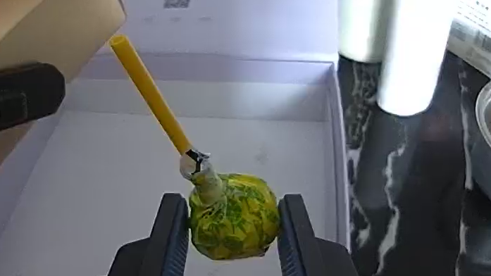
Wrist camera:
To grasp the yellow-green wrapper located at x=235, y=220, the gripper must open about 23 millimetres.
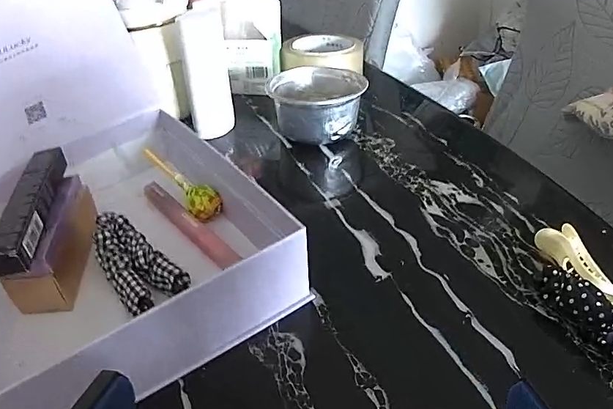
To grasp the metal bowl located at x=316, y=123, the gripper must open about 78 millimetres.
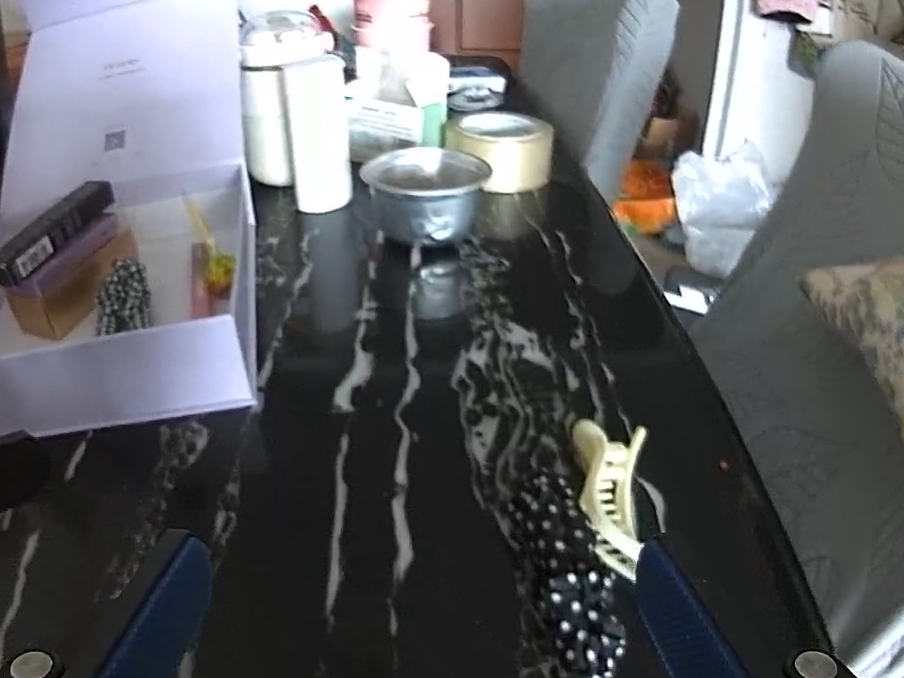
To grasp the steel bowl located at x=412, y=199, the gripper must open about 77 millimetres.
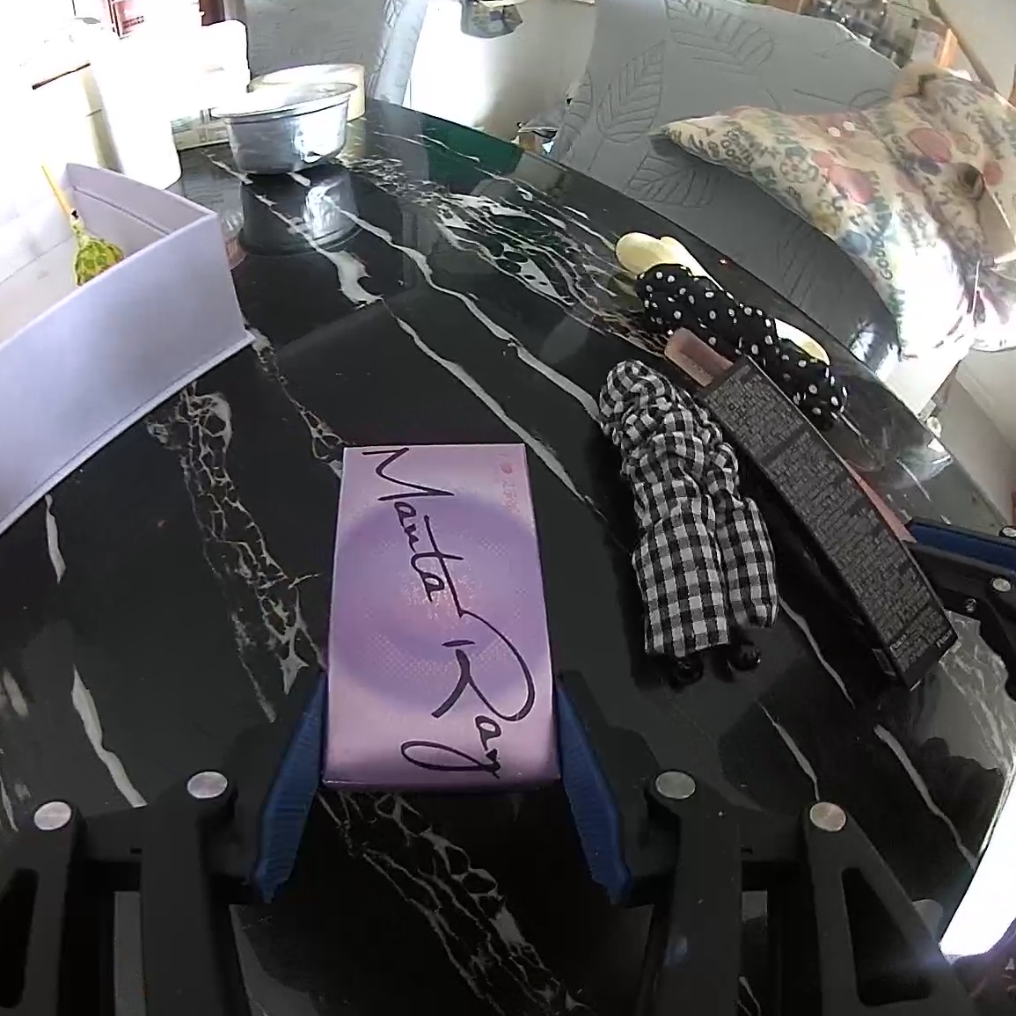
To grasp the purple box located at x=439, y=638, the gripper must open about 49 millimetres.
